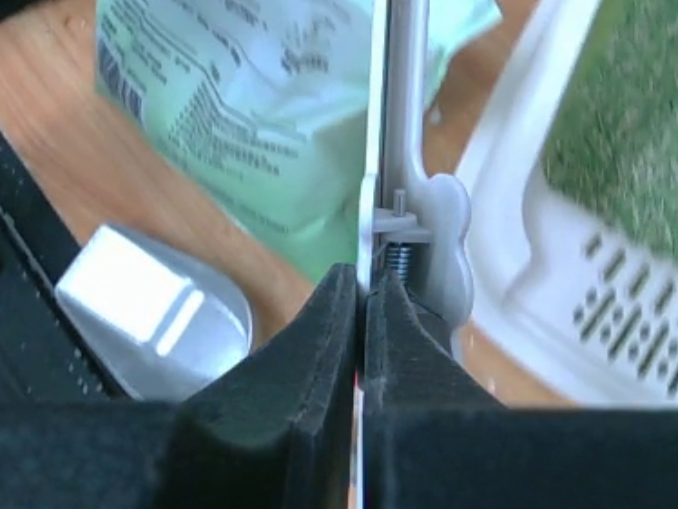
Camera-to-long white clip near (403, 91) range? In inches, please. Return JSON.
Answer: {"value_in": 5.8}
Is the bag near (238, 15) nearer to the camera than the silver metal scoop near (149, 296), or the other way round? Return JSON.
Answer: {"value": "bag"}
Say whether the surface at (234, 100) is located less than 22 inches from the camera that shot this. Return JSON.
Answer: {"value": true}
Check: the surface at (71, 395) nearer than 27 inches to camera? Return JSON.
Answer: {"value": true}
Camera-to-surface at (64, 207) range? In inches, please. Return JSON.
Answer: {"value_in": 19.4}
Tell me how far into the scene the surface at (46, 435) sits, measured from the camera. In inches, please. Return JSON.
Answer: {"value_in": 1.4}
